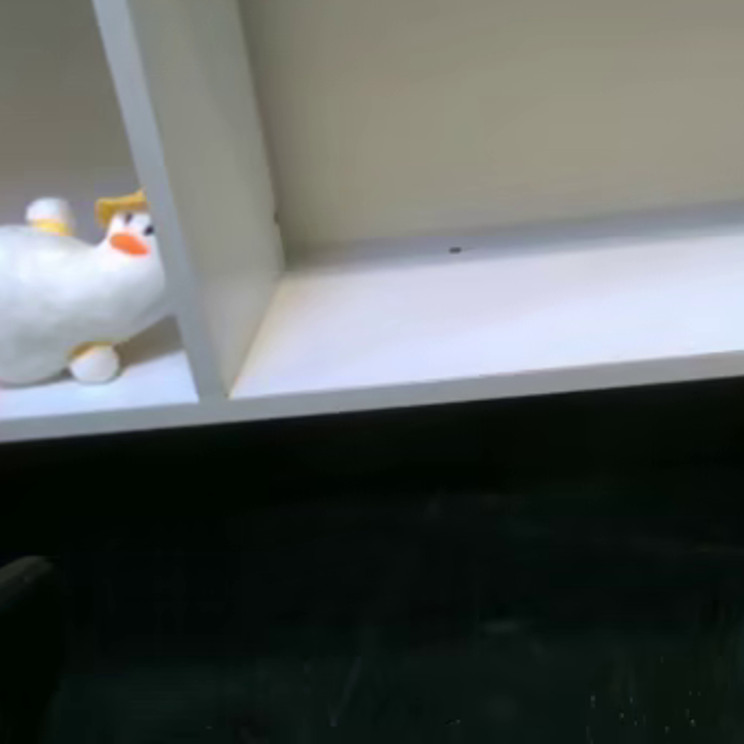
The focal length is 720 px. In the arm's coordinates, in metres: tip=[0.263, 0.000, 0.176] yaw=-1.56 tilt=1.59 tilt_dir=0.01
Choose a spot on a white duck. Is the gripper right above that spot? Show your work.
White duck: at (51, 298)
Where the gripper would land: below the image
Offset right in the image ≈ -0.171 m
Offset up in the image ≈ 0.224 m
Image right, in the arm's axes = (cos(yaw), sin(yaw)) = (cos(-1.56), sin(-1.56)) = (0.011, -1.000)
Image up, in the arm's axes = (-sin(yaw), cos(yaw)) = (1.000, 0.011)
Move = offset right * image right + offset up * image up = -0.171 * (0.011, -1.000) + 0.224 * (1.000, 0.011) = (0.222, 0.173) m
New position = tip + move = (0.263, 0.000) + (0.222, 0.173) = (0.485, 0.173) m
Length of the move = sqrt(0.222^2 + 0.173^2) = 0.281 m
Lined up (within 0.02 m)? 0.281 >= 0.02, so no
